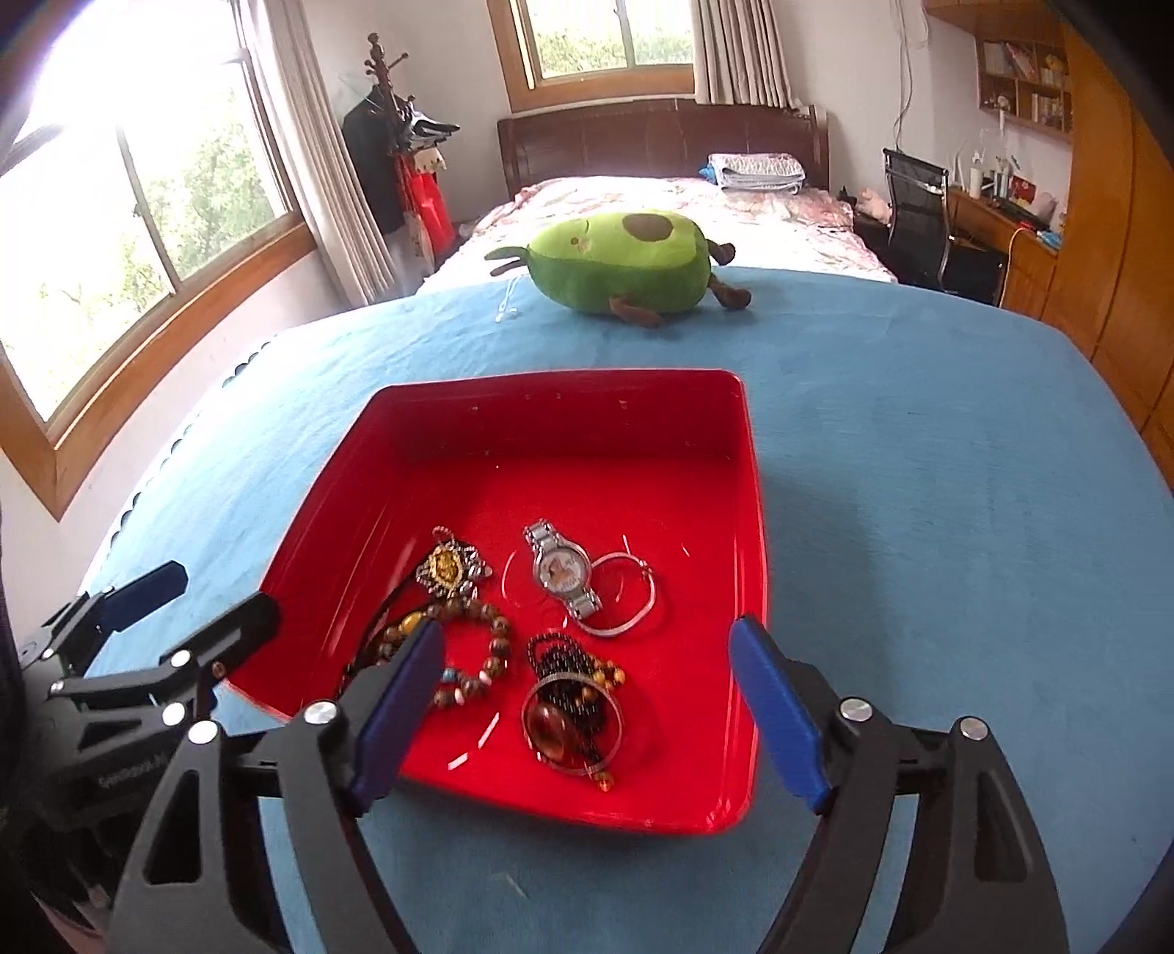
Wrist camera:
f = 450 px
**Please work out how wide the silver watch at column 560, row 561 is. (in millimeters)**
30 mm

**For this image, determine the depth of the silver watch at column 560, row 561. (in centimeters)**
24.0 cm

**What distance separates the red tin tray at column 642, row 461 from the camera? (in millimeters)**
300 mm

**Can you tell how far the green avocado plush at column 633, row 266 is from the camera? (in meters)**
0.369 m

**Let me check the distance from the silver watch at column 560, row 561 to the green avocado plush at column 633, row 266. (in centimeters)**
28.3 cm

